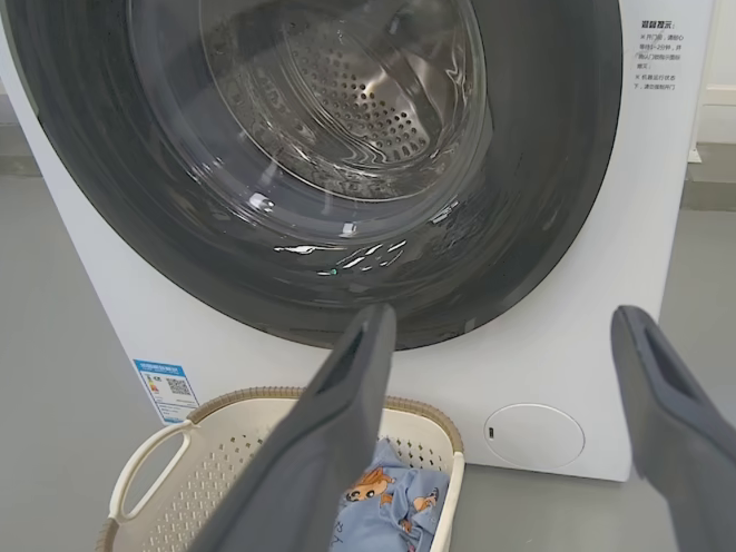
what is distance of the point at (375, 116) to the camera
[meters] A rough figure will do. 0.48 m
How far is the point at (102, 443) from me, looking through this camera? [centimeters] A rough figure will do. 77 cm
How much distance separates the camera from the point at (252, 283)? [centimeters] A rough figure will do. 52 cm
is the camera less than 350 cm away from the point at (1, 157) yes
